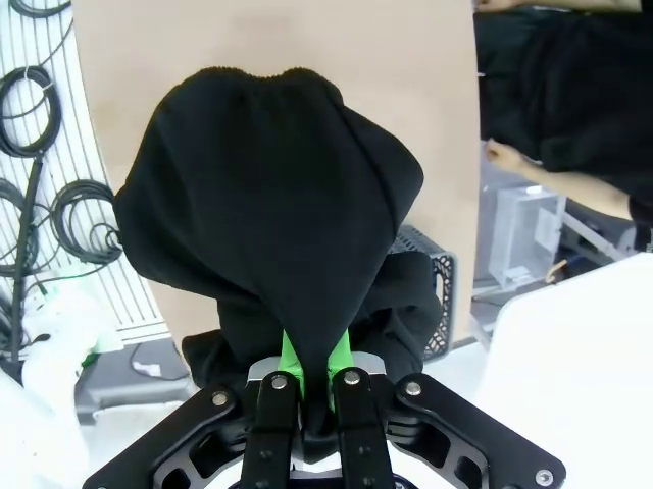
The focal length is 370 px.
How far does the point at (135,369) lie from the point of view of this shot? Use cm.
The point at (135,369) sits about 174.9 cm away.
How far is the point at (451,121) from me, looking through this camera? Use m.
The depth is 0.553 m.
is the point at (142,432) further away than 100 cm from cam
Yes.
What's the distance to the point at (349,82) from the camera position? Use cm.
Close to 49.5 cm.
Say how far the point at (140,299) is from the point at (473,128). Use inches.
It comes to 29.3 in.
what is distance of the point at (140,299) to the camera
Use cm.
Roughly 74.1 cm.
